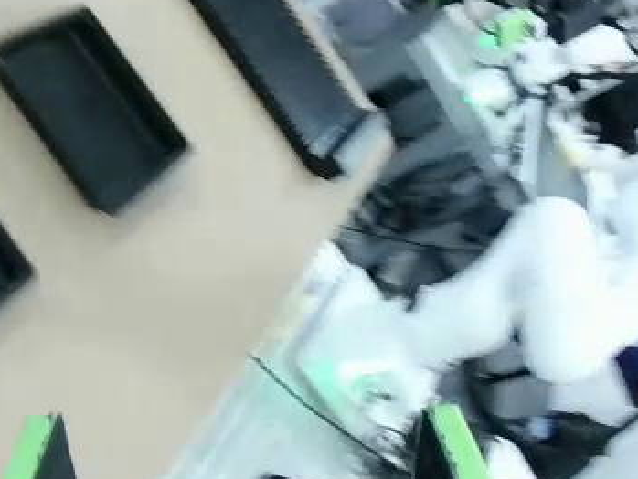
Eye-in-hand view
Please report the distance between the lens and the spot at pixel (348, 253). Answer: 232.0 centimetres
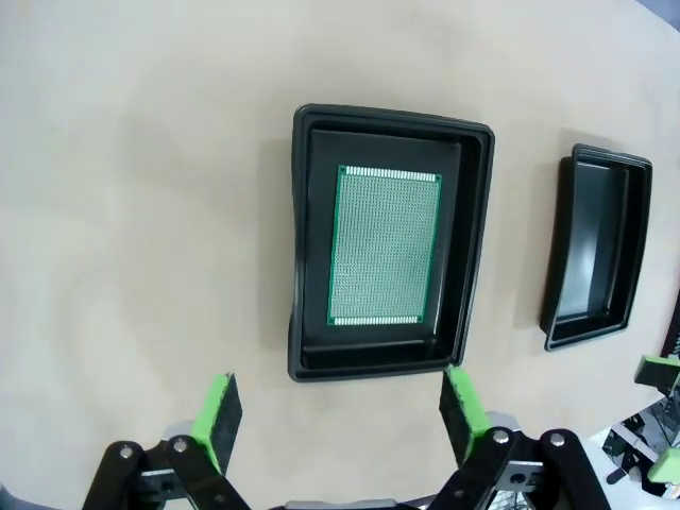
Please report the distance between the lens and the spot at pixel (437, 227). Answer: 28.8 centimetres
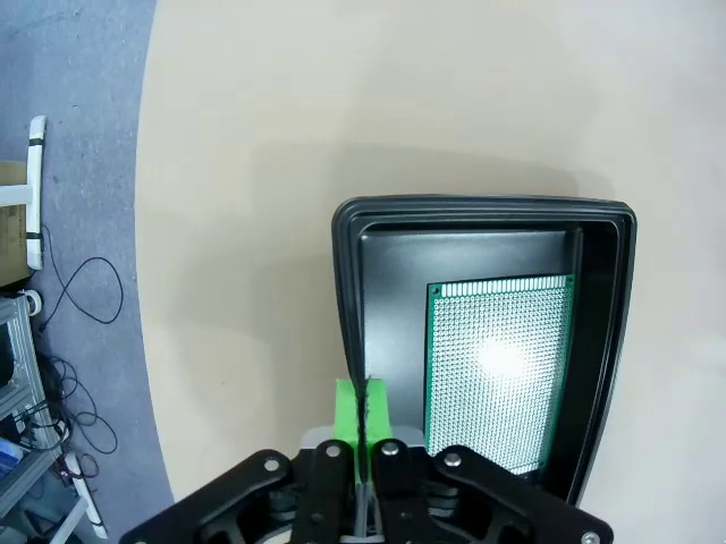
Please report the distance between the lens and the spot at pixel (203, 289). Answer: 18.4 centimetres
